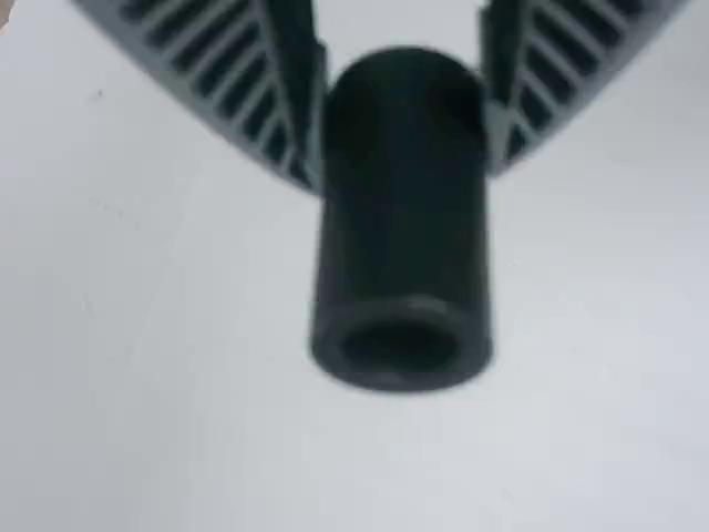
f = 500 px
[INFO] estimated depth of the point at 30,337: 28.2 cm
[INFO] 3D dist the point at 536,223 to the point at 362,431: 16.8 cm
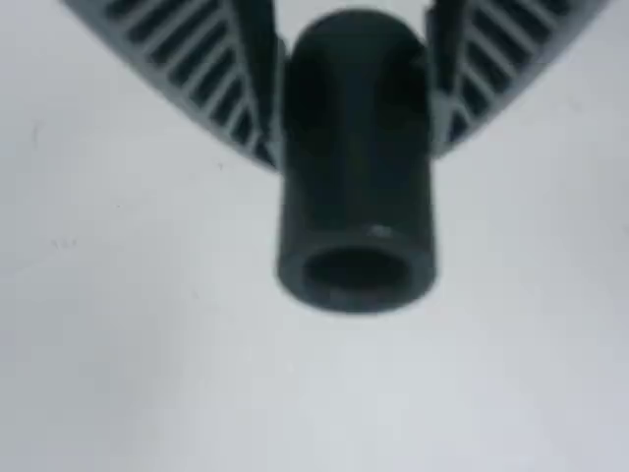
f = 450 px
[INFO] estimated depth of the point at 456,268: 25.7 cm
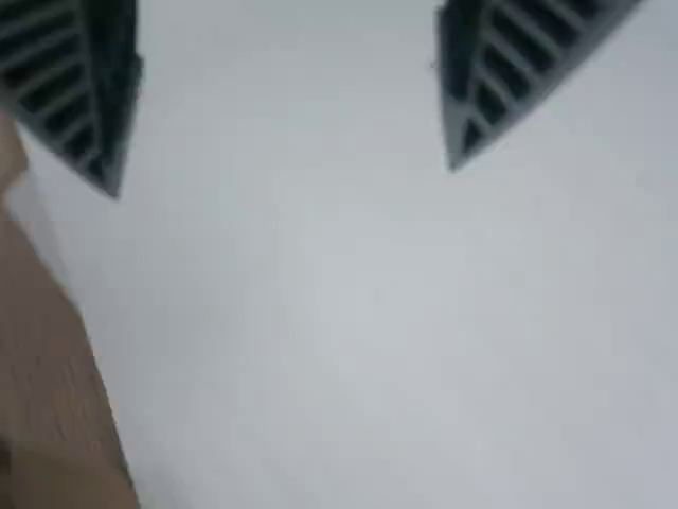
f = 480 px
[INFO] estimated depth of the point at 51,210: 22.0 cm
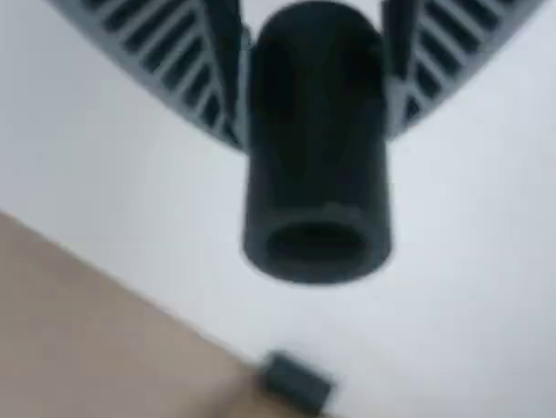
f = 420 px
[INFO] estimated depth of the point at 532,244: 36.8 cm
